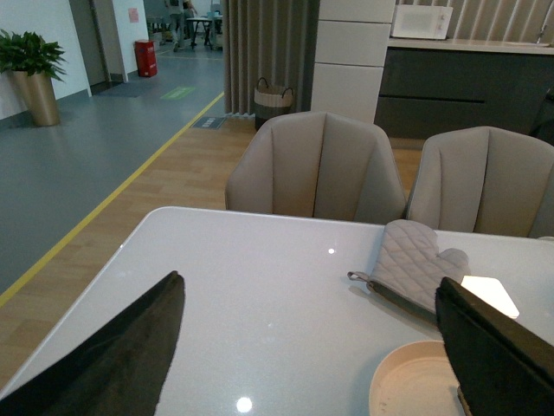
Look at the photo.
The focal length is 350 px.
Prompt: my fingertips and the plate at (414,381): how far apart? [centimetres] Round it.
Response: about 42 centimetres

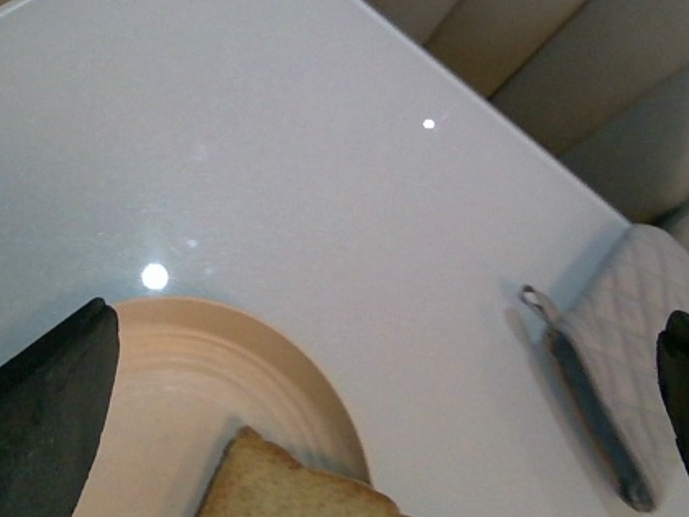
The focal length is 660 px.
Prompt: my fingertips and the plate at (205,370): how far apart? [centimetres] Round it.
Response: about 31 centimetres

